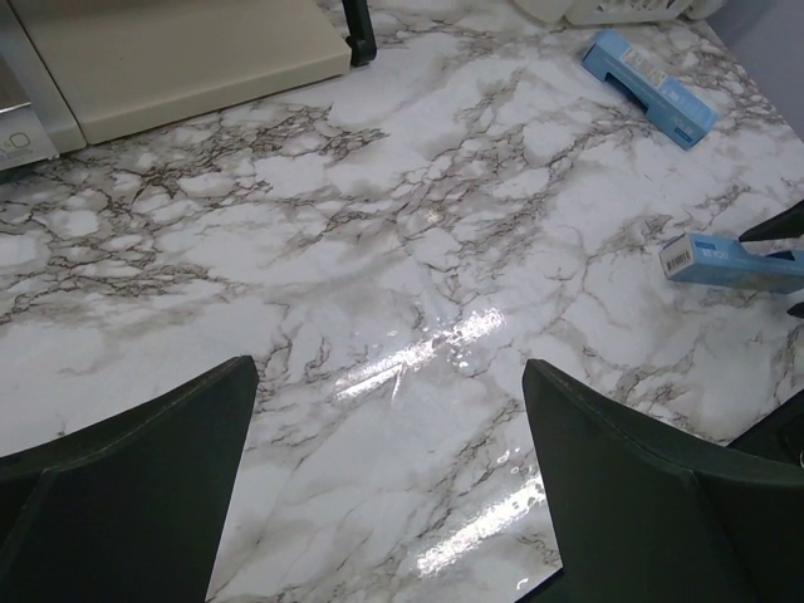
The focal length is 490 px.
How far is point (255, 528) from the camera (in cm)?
30.2
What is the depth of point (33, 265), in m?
0.324
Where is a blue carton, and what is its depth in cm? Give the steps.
Location: (680, 113)
Edges: (593, 44), (704, 134)
Apparent span = √((704 − 593)² + (134 − 44)²) = 143 px
Physical span ≈ 15.8 cm
Distance from the camera = focal length × physical span / apparent span = 490 × 15.8 / 143 = 54.1 cm
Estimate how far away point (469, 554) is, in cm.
33.1
